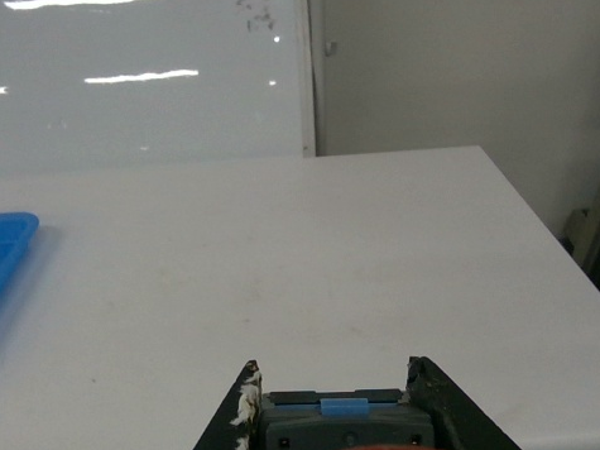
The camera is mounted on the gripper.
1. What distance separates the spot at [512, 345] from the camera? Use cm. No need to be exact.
About 46 centimeters
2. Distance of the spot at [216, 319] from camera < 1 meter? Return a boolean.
True
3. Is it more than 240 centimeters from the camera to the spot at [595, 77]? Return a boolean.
False
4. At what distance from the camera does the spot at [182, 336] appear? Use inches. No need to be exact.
About 19 inches
